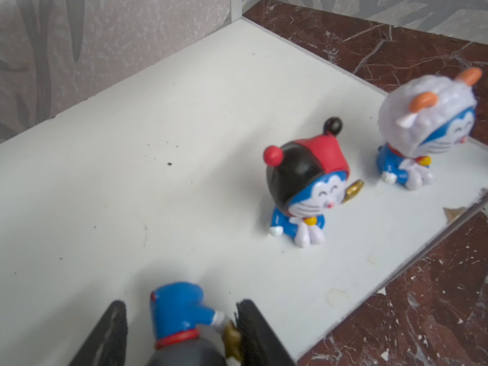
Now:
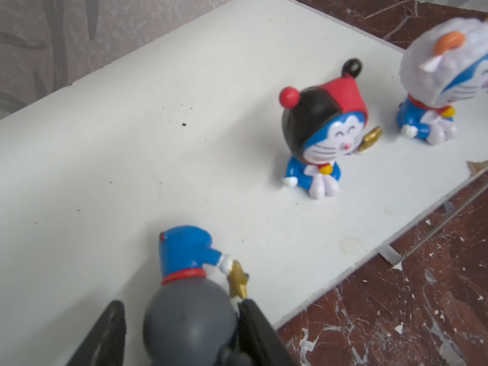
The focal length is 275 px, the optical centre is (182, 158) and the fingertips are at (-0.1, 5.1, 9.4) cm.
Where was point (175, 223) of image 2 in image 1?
[164, 277]
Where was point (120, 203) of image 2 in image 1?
[105, 250]
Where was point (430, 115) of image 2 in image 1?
[408, 162]
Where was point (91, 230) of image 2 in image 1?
[75, 279]
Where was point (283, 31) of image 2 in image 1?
[266, 65]
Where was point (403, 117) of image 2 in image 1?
[382, 163]
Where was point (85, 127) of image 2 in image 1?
[68, 164]
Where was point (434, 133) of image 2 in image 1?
[412, 179]
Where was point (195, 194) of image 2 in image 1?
[181, 240]
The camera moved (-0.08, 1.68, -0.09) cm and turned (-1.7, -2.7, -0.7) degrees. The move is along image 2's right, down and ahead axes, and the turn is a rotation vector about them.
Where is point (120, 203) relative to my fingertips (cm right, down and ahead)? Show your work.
Match in image 1: (105, 250)
Lens distortion: small, but non-square pixels can throw off triangulation
Estimated depth ≈ 14.2 cm
Right of the camera = (x - centre x) * depth / focal length = (120 - 182) * 14.2 / 275 = -3.2 cm
Down from the camera = (y - centre y) * depth / focal length = (203 - 158) * 14.2 / 275 = 2.3 cm
Offset = (right, down, depth) - fingertips = (-3.2, 2.3, 14.2) - (-0.1, 5.1, 9.4) = (-3.1, -2.8, 4.8) cm
Would closing now pinch that exact spot? no
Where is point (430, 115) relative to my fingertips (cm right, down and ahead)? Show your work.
Match in image 1: (408, 162)
Lens distortion: small, but non-square pixels can throw off triangulation
Estimated depth ≈ 12.0 cm
Right of the camera = (x - centre x) * depth / focal length = (430 - 182) * 12.0 / 275 = 10.8 cm
Down from the camera = (y - centre y) * depth / focal length = (115 - 158) * 12.0 / 275 = -1.9 cm
Offset = (right, down, depth) - fingertips = (10.8, -1.9, 12.0) - (-0.1, 5.1, 9.4) = (10.9, -7.0, 2.6) cm
Would closing now pinch that exact spot? no
